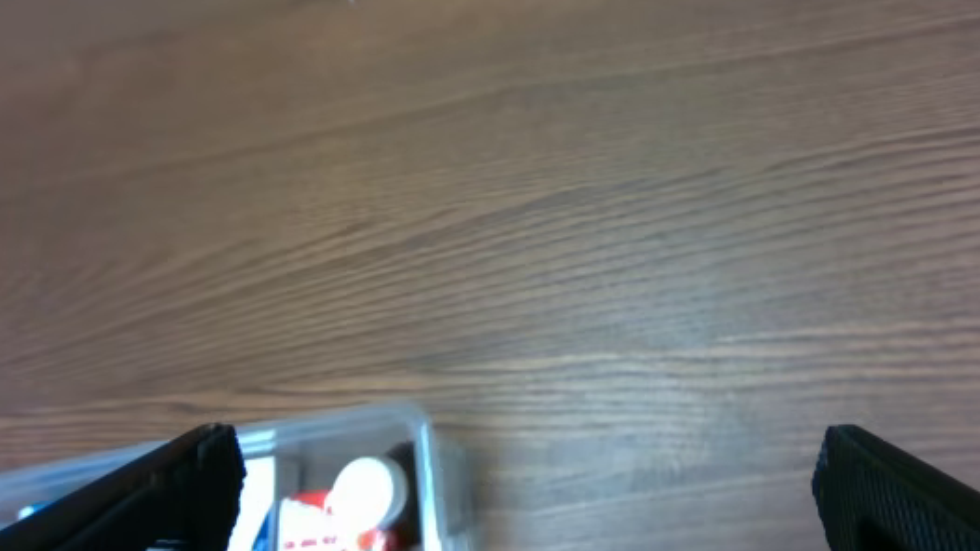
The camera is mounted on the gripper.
[INFO] width of the white cap @ <369, 490> in scene: 0.035 m
